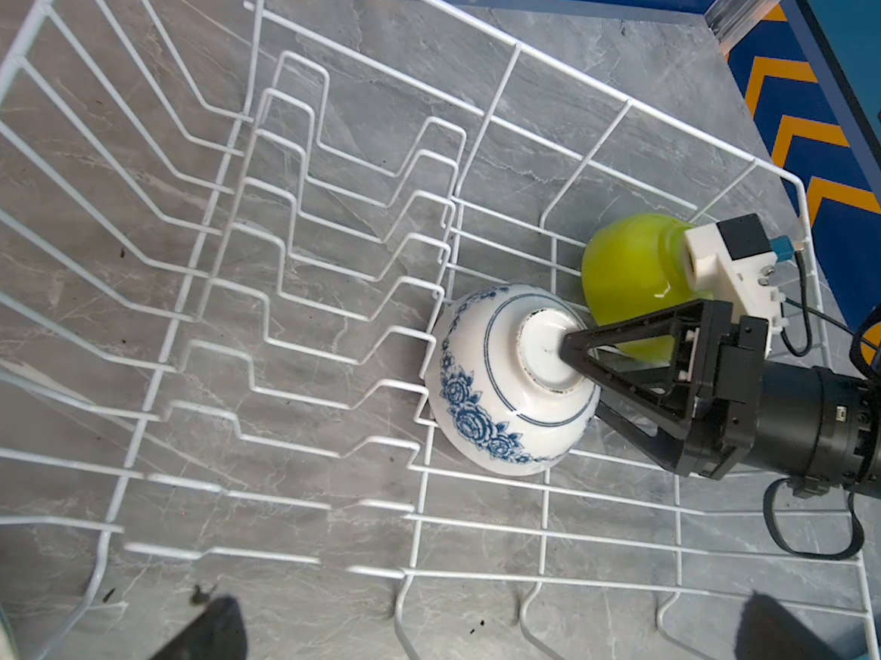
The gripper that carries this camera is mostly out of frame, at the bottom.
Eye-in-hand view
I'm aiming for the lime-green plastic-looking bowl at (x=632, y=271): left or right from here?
right
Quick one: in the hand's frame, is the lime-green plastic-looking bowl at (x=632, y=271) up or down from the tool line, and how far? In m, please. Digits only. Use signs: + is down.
0.033
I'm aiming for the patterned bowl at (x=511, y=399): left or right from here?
right
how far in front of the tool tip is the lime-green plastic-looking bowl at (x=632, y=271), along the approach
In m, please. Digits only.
0.271
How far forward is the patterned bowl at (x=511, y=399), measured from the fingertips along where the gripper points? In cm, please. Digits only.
17.1
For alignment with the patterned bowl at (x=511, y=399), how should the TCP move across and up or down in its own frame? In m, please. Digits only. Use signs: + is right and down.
0.011, 0.065
